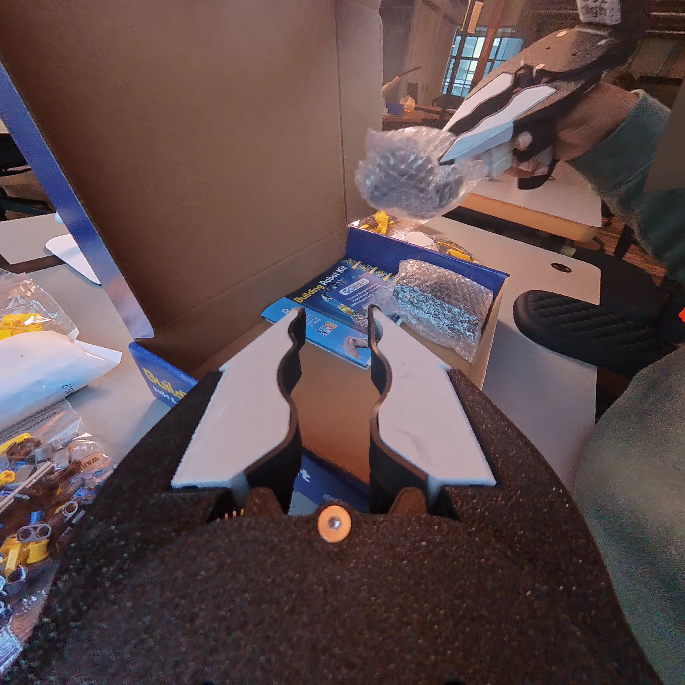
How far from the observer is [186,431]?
7.4 centimetres

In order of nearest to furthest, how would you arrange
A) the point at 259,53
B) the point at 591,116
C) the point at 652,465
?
the point at 652,465
the point at 259,53
the point at 591,116

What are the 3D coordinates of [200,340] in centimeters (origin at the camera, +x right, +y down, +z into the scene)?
(-12.1, -0.2, 24.4)

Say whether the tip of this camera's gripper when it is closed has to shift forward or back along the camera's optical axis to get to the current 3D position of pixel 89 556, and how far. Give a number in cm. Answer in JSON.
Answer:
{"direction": "back", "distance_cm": 10.2}

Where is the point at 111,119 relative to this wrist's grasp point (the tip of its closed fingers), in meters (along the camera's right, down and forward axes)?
(-0.129, -0.110, 0.008)

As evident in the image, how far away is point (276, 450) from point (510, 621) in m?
0.051

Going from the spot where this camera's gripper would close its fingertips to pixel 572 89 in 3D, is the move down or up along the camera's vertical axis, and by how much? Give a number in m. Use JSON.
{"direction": "up", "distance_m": 0.193}

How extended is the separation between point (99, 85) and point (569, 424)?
0.412 meters

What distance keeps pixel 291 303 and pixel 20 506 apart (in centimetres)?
24.7

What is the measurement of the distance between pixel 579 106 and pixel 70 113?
0.392 m

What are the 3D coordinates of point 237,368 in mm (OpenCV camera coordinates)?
(-35, 9, 95)

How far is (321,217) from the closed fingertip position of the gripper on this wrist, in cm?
24.7

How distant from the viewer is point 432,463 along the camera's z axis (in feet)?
0.219

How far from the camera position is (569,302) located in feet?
1.287

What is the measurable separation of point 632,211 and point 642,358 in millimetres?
167

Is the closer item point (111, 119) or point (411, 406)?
point (411, 406)

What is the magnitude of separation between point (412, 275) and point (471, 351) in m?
0.116

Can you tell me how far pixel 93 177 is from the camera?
0.520 ft

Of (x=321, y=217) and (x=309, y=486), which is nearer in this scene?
(x=309, y=486)

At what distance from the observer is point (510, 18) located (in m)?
4.305

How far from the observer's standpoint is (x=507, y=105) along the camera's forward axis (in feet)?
0.846

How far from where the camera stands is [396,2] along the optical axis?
3.715 m

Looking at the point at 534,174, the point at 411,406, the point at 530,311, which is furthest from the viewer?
the point at 530,311

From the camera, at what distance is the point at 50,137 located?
0.140 meters

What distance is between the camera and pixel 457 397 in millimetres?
85

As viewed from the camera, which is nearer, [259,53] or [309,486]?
[309,486]

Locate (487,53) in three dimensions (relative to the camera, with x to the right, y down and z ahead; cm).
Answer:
(227.8, -454.3, 451.5)
